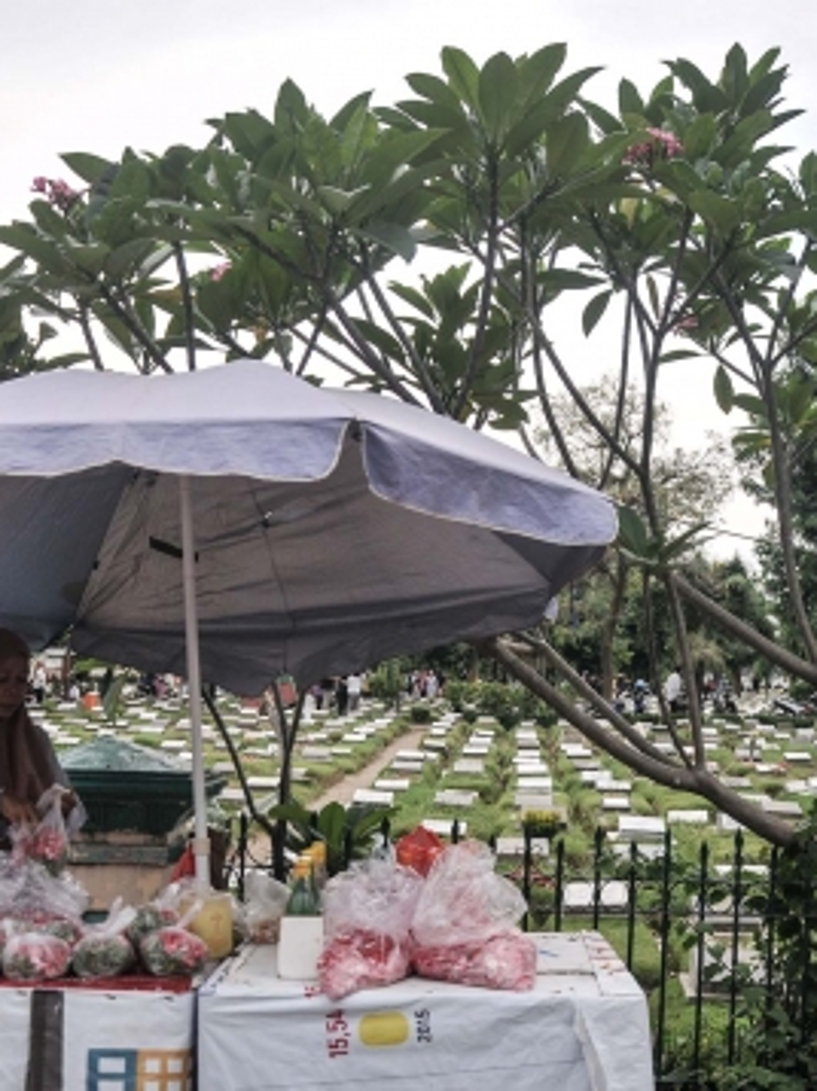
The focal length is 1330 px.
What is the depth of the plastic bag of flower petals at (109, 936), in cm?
291.8
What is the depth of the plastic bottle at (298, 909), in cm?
293.9
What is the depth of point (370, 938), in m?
2.922
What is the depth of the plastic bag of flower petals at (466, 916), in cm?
296.1
